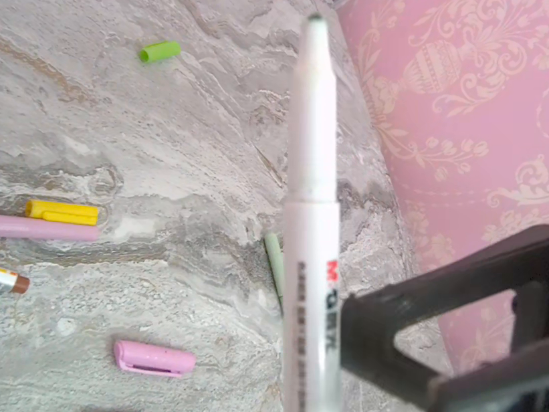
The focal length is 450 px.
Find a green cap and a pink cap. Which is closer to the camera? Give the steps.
Green cap: at (158, 51), depth ≈ 39.2 cm
Pink cap: at (155, 359), depth ≈ 30.1 cm
Comparison: 30.1 < 39.2
Closer to the camera: pink cap
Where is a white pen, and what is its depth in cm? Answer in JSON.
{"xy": [311, 240], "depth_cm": 7.9}
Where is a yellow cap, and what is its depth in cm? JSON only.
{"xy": [61, 212], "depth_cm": 28.0}
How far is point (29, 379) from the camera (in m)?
0.248
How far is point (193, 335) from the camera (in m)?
0.345
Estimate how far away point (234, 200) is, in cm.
42.6
